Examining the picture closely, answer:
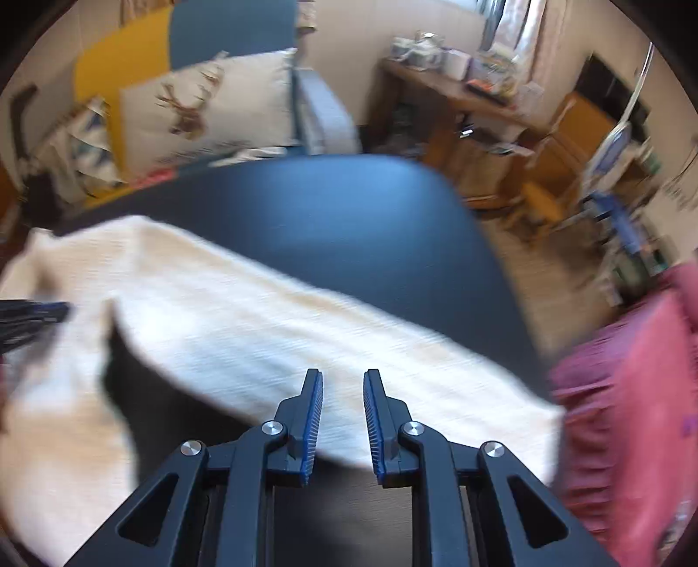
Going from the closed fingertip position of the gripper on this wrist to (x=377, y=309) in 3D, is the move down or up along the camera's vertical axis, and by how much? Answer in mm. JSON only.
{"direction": "up", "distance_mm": 33}

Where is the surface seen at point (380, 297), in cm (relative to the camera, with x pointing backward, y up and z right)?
(-23.9, 0.8, 3.3)

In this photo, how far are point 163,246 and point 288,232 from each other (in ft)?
0.457

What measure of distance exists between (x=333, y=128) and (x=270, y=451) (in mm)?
507

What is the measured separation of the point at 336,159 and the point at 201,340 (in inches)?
11.47

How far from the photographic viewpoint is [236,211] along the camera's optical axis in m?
0.279

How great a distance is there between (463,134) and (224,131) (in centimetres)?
73.5

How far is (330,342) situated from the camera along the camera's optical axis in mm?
213

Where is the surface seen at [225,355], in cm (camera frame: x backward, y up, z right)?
(-19.8, -3.9, -9.4)

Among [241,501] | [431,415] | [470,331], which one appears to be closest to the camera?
[241,501]

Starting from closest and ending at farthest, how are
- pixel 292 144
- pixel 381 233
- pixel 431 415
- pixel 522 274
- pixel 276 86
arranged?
pixel 431 415
pixel 381 233
pixel 276 86
pixel 292 144
pixel 522 274

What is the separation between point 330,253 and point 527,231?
119.7 centimetres

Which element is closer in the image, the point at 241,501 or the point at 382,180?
the point at 241,501

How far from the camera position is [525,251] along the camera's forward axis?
101.6 cm

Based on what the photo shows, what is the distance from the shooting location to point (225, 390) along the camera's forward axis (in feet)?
0.611

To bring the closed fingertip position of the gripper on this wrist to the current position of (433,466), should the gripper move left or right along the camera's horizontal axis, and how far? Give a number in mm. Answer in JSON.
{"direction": "right", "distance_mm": 24}

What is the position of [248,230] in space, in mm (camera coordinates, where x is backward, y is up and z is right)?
(-266, 81, -100)

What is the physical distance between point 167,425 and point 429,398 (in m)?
0.211

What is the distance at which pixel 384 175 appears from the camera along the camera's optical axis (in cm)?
32.7

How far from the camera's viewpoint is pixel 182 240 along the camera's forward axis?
243 mm

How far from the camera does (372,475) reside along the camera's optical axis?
168 mm

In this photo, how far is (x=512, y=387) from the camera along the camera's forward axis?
8.04 inches

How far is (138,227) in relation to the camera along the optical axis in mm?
242

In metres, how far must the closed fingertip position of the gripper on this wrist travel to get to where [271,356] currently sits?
0.092

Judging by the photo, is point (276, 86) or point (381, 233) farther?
point (276, 86)

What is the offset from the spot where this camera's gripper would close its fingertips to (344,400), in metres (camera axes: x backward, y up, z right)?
(-0.061, -0.033, 0.000)

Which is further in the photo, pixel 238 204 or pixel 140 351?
pixel 238 204
